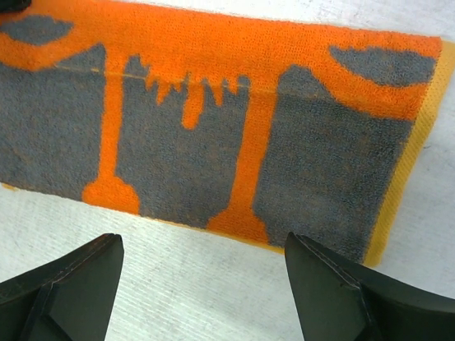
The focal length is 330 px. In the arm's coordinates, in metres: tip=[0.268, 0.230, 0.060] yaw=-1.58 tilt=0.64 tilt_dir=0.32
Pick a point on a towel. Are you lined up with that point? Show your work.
Towel: pixel (244, 129)
Going straight down, the gripper lands at: (219, 203)
Offset right in the picture ≈ 0.014 m
Offset up in the picture ≈ 0.045 m
Picture right, in the arm's axes = (cos(yaw), sin(yaw)) = (cos(-1.58), sin(-1.58)) = (-0.009, -1.000)
Picture up, in the arm's axes = (-sin(yaw), cos(yaw)) = (1.000, -0.009)
Move = offset right × picture right + offset up × picture up = 0.014 × (-0.009, -1.000) + 0.045 × (1.000, -0.009) = (0.045, -0.014) m
Goal = tip + move = (0.268, 0.230) + (0.045, -0.014) = (0.313, 0.216) m
Length of the move = √(0.045² + (-0.014)²) = 0.047 m
Lined up (within 0.02 m)? 0.047 ≥ 0.02, so no
